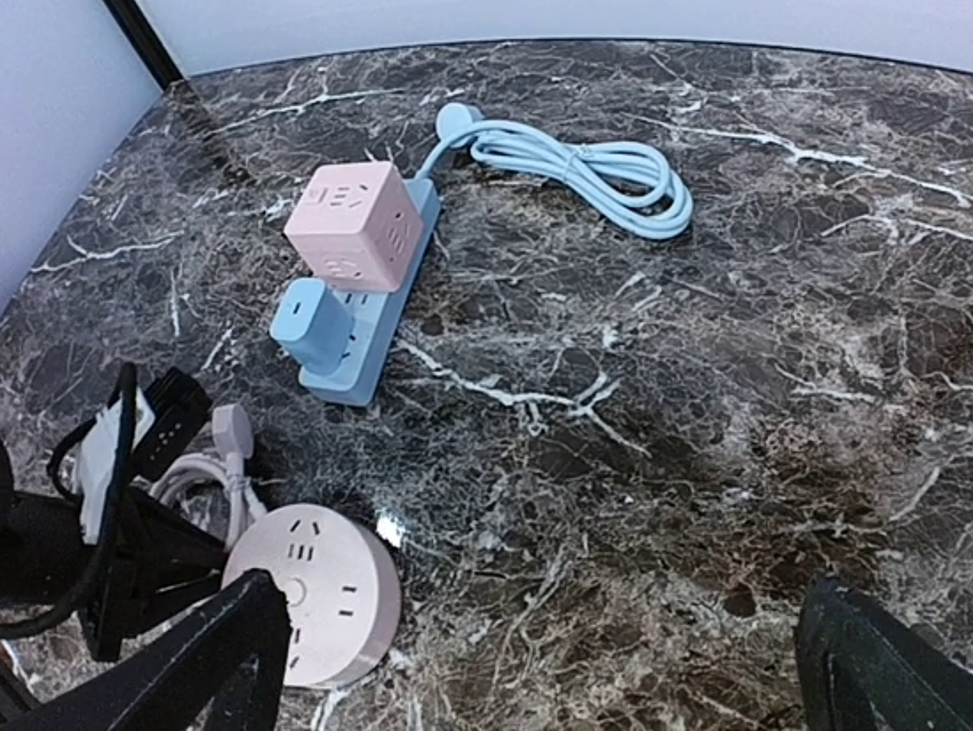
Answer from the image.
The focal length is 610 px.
- which way do i move the gripper sideways to get away from the pink cube at <352, 225>?
- Right
- Which sideways direction is away from the blue power strip at <337, 331> for the gripper, left or right?
- Right
